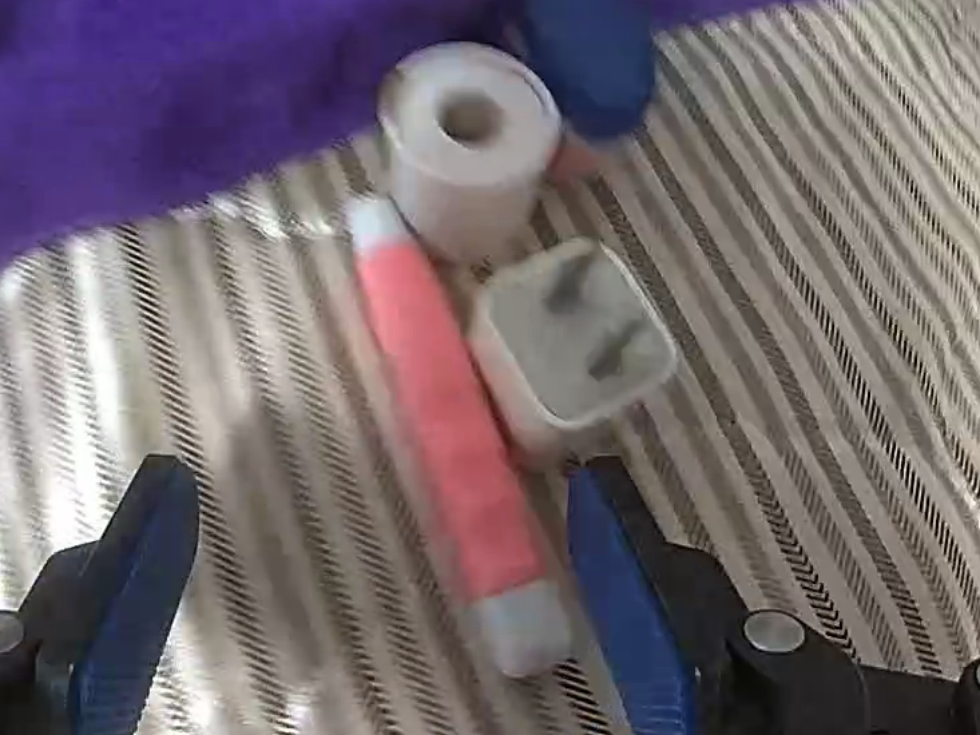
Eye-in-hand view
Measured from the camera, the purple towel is 0.132 m away.
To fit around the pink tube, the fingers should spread 0.013 m.
